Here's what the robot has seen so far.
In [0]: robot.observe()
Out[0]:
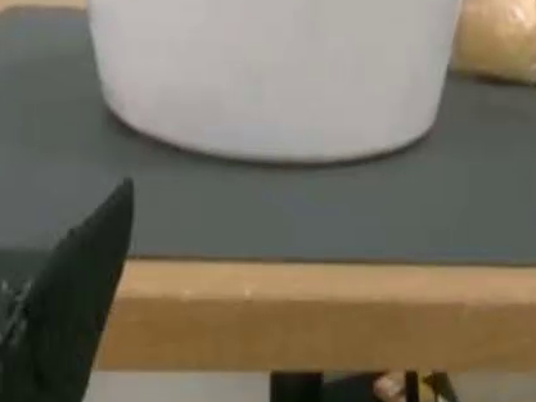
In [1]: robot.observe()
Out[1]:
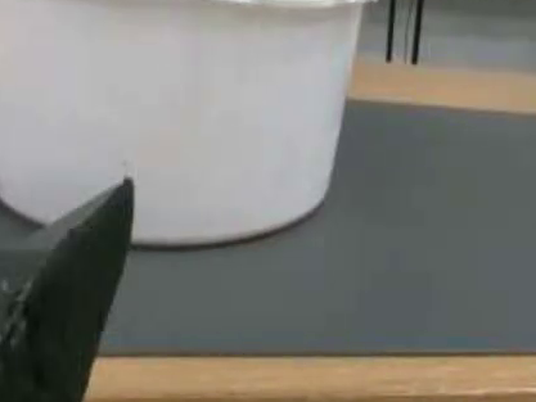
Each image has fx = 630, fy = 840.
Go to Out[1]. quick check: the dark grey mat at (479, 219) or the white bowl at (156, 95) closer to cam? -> The white bowl sits closer.
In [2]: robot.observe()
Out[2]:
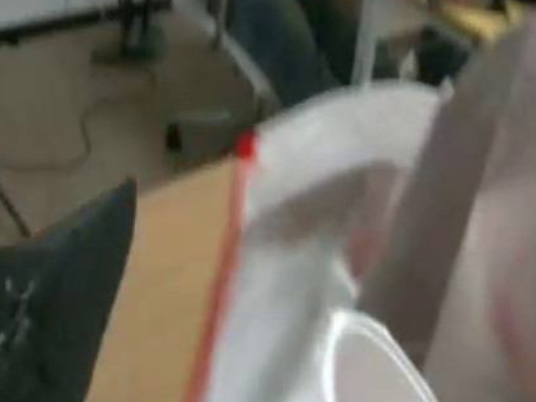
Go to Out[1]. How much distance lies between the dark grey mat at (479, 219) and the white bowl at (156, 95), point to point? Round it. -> 0.21 metres or so.
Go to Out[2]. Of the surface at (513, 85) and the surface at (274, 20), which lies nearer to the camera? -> The surface at (513, 85) is nearer the lens.
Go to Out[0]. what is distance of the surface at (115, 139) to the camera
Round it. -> Somewhere near 0.32 metres.
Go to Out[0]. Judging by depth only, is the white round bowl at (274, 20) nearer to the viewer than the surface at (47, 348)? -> no
